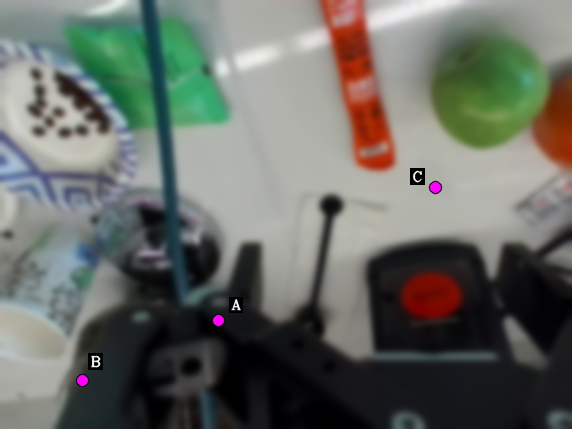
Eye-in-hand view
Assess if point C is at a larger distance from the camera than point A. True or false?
true
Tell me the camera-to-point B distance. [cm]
8.8
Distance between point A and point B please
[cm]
3.2
